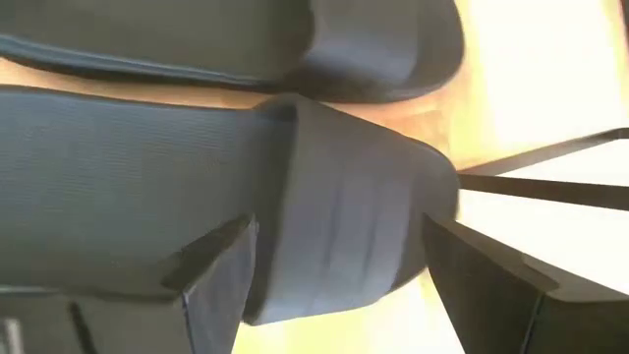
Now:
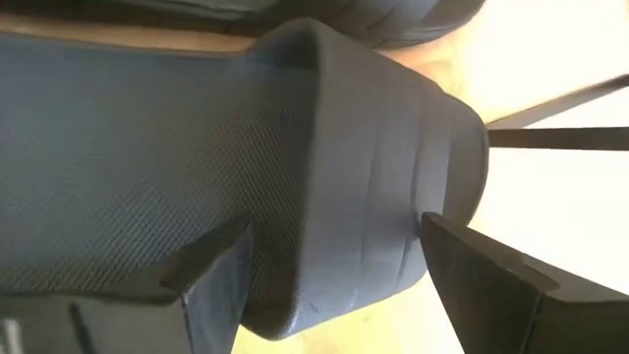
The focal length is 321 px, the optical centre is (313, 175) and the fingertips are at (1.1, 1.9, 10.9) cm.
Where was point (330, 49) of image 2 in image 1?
[305, 118]
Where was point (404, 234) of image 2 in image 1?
[365, 252]
